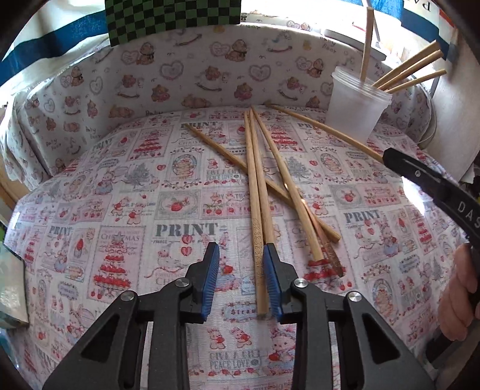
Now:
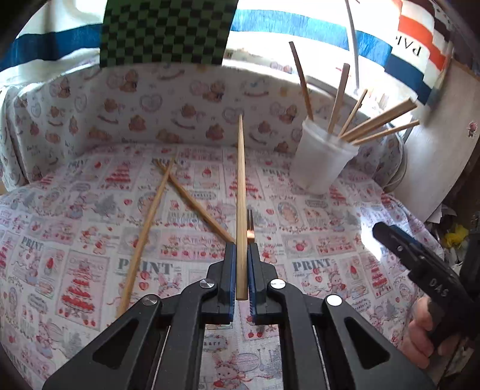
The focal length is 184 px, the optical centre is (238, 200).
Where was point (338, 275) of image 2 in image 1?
[388, 227]
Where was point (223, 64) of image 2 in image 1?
[241, 24]
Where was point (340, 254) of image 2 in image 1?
[387, 206]
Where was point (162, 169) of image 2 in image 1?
[194, 131]
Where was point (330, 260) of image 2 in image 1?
[379, 212]
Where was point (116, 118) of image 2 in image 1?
[136, 92]
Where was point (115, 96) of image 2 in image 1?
[133, 71]
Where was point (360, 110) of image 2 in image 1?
[385, 63]
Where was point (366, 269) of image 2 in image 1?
[413, 223]
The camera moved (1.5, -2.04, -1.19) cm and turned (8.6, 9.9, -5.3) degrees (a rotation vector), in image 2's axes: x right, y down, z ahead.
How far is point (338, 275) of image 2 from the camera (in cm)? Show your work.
Match in image 1: (388, 227)
Lens distortion: too large to triangulate
Estimated depth ≈ 18.3 cm
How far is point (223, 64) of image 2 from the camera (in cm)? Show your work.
Match in image 1: (241, 24)
Lens distortion: too large to triangulate
Estimated depth ≈ 21.2 cm
